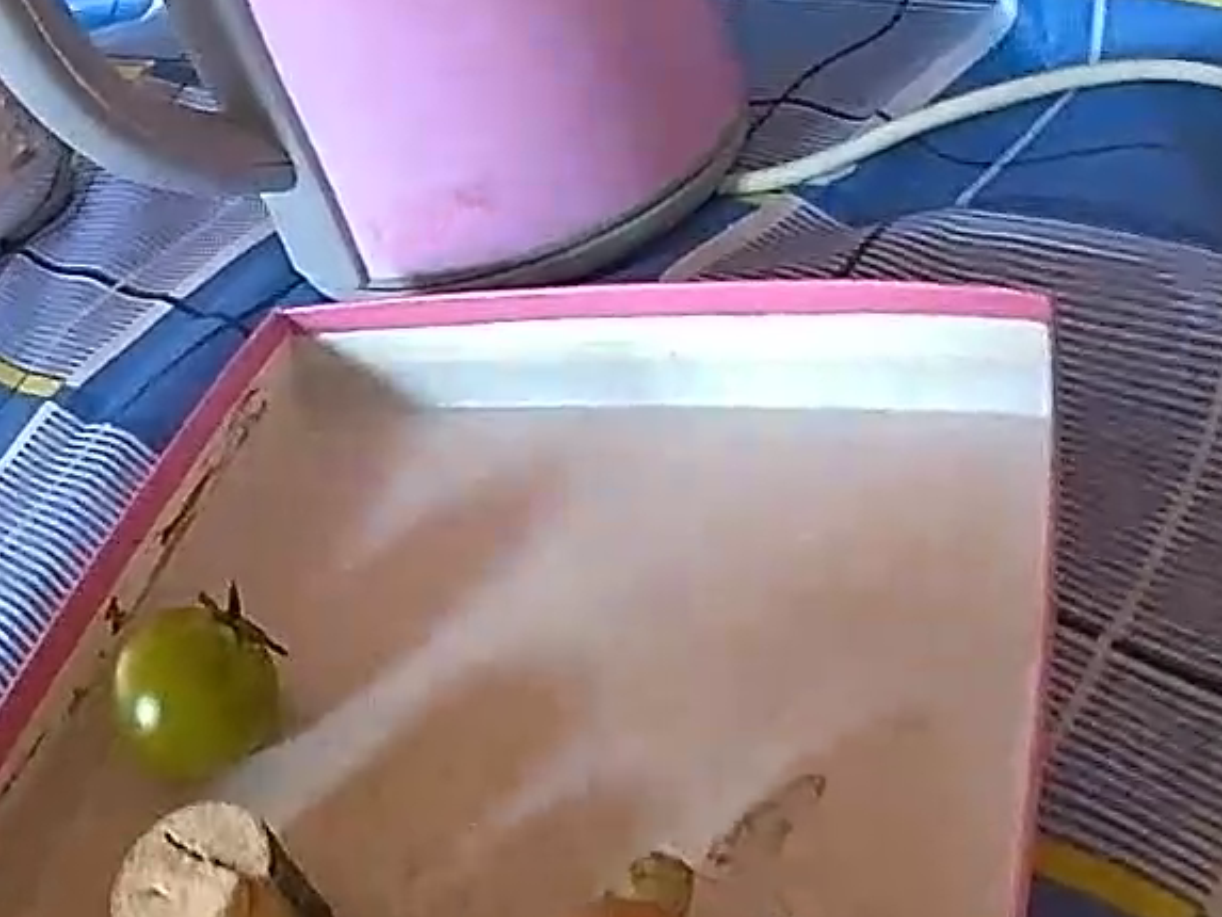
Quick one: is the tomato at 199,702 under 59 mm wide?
Yes.
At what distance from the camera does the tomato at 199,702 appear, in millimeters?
233 mm.
